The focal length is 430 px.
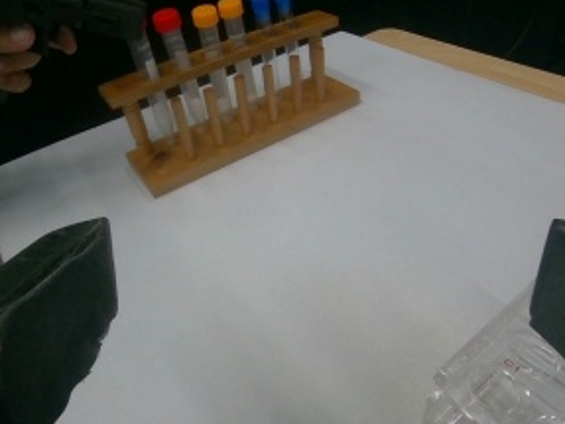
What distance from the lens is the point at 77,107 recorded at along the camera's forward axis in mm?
1130

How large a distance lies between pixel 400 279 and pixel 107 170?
295 millimetres

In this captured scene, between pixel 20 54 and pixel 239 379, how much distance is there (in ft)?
0.945

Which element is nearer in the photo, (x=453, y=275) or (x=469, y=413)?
(x=469, y=413)

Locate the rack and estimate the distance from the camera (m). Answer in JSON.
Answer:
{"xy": [243, 123], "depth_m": 0.404}

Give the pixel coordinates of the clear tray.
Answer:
[522,397]

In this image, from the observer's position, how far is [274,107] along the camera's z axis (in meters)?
0.415

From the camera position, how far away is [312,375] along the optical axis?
0.240 metres

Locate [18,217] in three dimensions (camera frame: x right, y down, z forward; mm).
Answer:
(-234, 5, 375)

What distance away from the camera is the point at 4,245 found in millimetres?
350

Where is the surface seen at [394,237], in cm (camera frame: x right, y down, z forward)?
(8.1, 1.9, 31.1)

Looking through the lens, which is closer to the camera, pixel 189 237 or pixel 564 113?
pixel 189 237

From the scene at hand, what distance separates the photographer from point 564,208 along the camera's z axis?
0.316m

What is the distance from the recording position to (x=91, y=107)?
3.745ft

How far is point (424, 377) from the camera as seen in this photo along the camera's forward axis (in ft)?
0.763

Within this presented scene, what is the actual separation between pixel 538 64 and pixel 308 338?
1.592 meters

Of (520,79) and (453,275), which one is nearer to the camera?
(453,275)

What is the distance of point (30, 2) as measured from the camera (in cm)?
28.4

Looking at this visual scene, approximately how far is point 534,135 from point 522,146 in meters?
0.024
